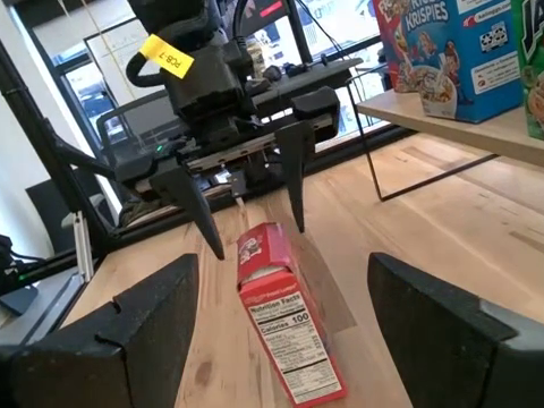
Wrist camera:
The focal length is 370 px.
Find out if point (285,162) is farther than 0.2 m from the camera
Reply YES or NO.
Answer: YES
